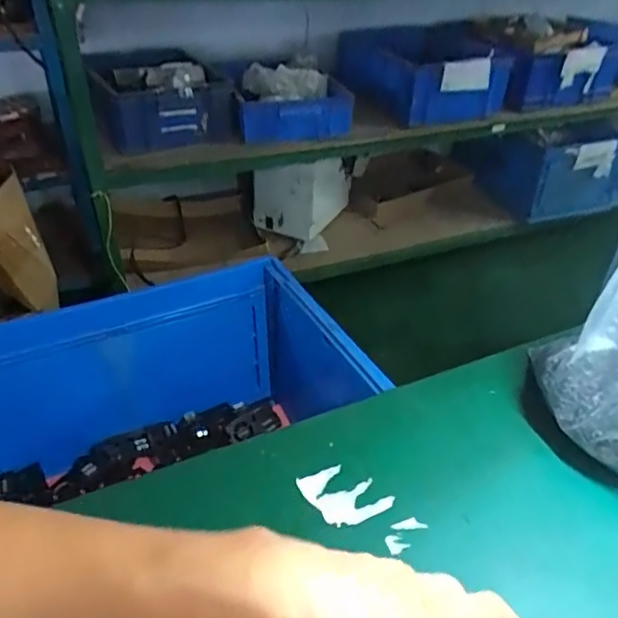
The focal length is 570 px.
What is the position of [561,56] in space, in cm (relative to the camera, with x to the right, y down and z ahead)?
(78.9, -78.9, 176.9)

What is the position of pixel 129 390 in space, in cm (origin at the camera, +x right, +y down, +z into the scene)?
(-29.6, 13.4, 93.4)

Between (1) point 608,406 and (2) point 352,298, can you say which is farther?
(2) point 352,298

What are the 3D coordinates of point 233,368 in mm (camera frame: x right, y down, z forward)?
(-136, 107, 1024)

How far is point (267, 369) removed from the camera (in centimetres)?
106.3

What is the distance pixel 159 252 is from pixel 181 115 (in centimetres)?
48.5

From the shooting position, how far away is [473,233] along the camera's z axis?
2019 millimetres

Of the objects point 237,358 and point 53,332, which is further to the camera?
point 237,358

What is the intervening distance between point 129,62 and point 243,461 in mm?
1371

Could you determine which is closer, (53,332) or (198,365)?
(53,332)

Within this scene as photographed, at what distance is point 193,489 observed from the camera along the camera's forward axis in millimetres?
427

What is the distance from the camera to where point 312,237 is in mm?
2007

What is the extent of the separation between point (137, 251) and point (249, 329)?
875 mm

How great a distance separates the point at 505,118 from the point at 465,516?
1671mm

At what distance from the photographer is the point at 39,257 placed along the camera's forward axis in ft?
4.250

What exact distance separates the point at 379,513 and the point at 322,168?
1.460 metres

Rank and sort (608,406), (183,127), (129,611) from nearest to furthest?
(129,611) → (608,406) → (183,127)

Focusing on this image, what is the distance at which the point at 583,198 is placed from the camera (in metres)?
2.045

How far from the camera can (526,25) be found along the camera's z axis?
182.7cm

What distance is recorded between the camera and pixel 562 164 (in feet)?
6.558

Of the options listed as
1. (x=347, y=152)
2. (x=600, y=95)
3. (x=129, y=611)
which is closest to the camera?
(x=129, y=611)

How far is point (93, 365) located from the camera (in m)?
0.874

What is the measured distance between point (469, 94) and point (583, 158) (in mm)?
597
